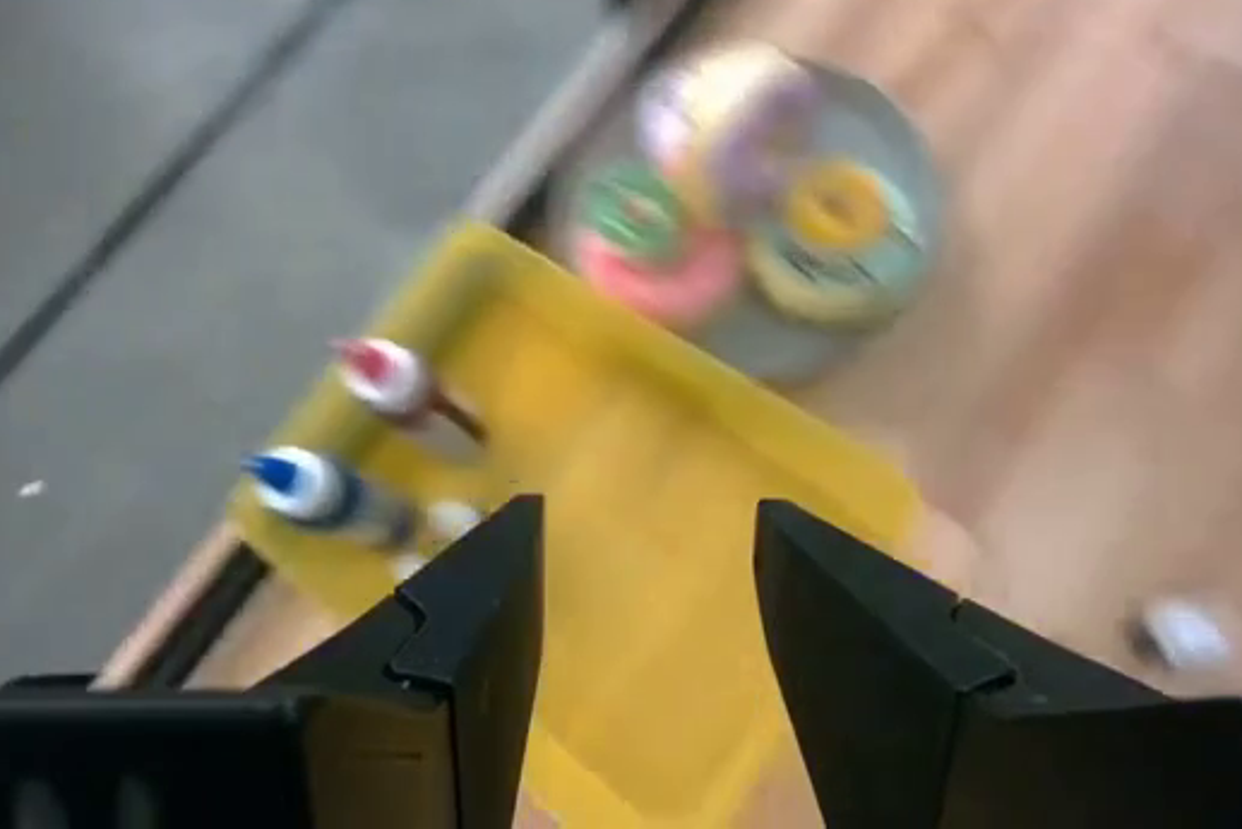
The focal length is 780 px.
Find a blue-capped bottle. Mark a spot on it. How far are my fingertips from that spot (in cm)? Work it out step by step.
Where the fingertips would meet: at (664, 539), depth: about 11.0 cm
Blue-capped bottle: at (311, 488), depth: about 31.8 cm
Forward = object depth - fingertip depth = 31.8 - 11.0 = 20.8 cm
Right of the fingertips: about -12.5 cm
Down from the fingertips: about 1.6 cm
Distance = sqrt(forward^2 + right^2 + down^2) = sqrt(20.8^2 + (-12.5)^2 + 1.6^2) = 24.3 cm
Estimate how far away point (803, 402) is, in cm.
38.6
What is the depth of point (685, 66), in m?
0.468
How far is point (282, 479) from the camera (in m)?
0.311
